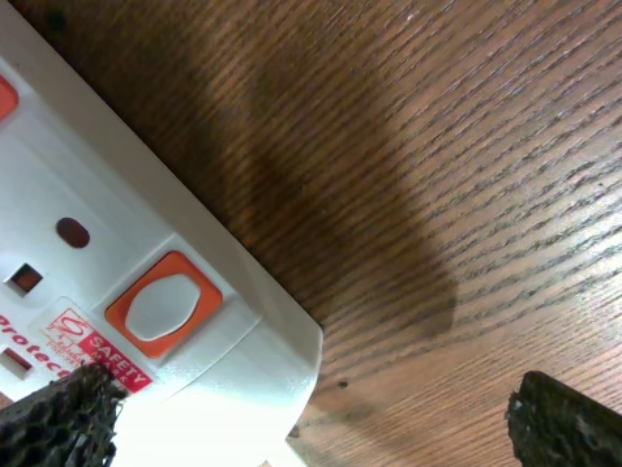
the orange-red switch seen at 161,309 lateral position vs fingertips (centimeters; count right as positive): -3
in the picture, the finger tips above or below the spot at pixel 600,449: above
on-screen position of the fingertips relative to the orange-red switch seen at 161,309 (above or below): below
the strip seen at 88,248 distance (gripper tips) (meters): 0.06
